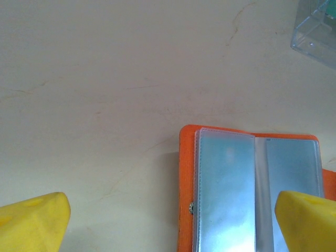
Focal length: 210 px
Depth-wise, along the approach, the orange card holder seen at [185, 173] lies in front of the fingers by 3 centimetres.
